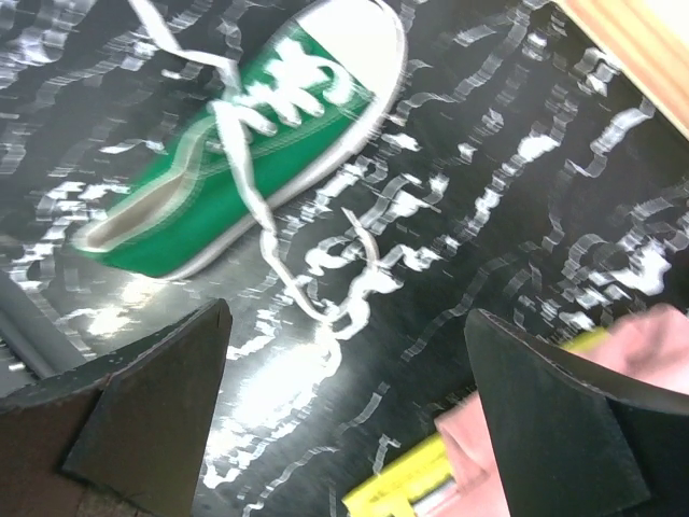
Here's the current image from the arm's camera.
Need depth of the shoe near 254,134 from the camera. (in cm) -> roughly 27.2cm
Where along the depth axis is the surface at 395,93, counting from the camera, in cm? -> roughly 32.7cm
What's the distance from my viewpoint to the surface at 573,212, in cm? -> roughly 31.8cm
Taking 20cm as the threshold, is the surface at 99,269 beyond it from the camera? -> yes
